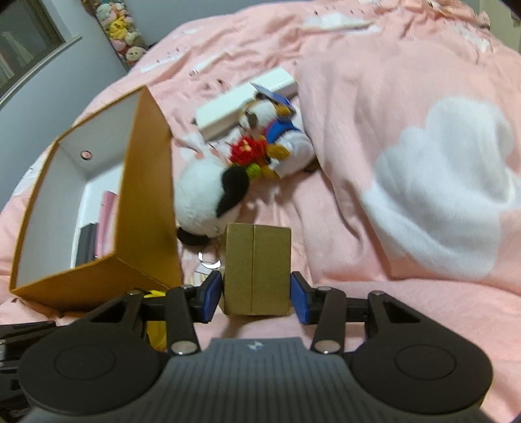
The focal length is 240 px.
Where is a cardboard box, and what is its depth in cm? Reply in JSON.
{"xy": [256, 253], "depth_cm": 13.9}
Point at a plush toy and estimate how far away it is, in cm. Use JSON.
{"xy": [210, 190], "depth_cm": 24.3}
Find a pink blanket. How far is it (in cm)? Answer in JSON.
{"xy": [409, 94], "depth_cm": 14.7}
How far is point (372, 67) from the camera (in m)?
0.19
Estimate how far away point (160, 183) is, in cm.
30.2
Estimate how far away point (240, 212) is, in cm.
29.1
